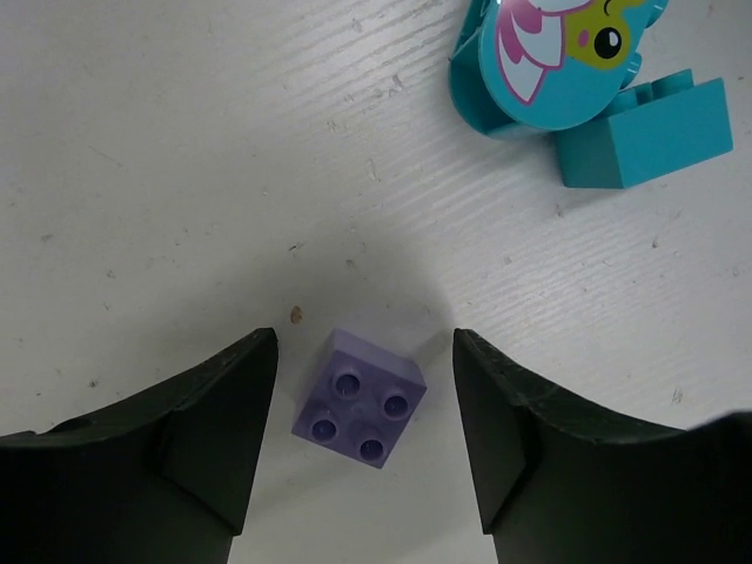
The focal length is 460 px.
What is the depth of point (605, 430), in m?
0.067
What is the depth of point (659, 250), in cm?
15.7
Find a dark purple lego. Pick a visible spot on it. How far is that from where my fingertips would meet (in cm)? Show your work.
Where the fingertips would meet: pixel (361, 338), depth ≈ 14.9 cm
Dark purple lego: pixel (364, 398), depth ≈ 13.9 cm
Ahead = object depth − fingertip depth = 13.9 − 14.9 = -1.0 cm
Right of the fingertips ≈ 0.1 cm
Down from the fingertips ≈ 1.7 cm
Straight-line distance = √(ahead² + right² + down²) = √((-1.0)² + 0.1² + 1.7²) = 2.0 cm
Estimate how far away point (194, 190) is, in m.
0.139
